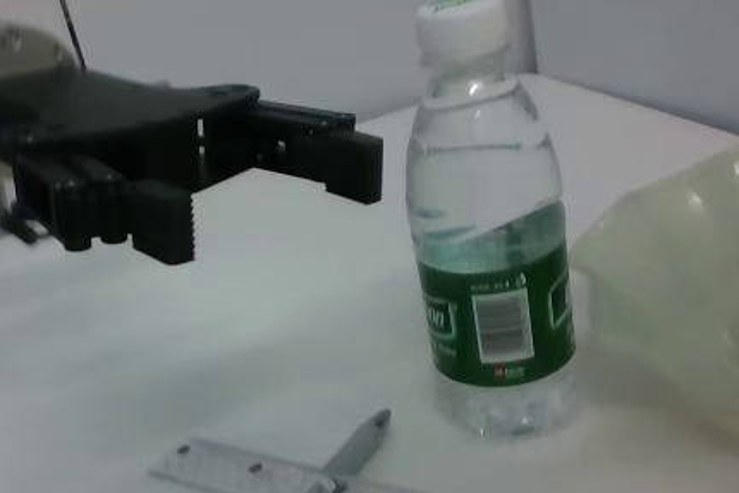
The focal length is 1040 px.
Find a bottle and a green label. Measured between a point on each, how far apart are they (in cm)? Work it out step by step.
Bottle: at (483, 186), depth ≈ 38.9 cm
Green label: at (499, 325), depth ≈ 40.7 cm
Offset in the image plane ≈ 5.3 cm
Depth offset = 40.7 - 38.9 = 1.8 cm
Total distance = √(offset in the image plane² + depth offset²) = √(5.3² + 1.8²) = 5.6 cm
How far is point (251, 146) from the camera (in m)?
0.348
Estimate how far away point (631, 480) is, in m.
0.399
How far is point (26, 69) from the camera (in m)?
0.377
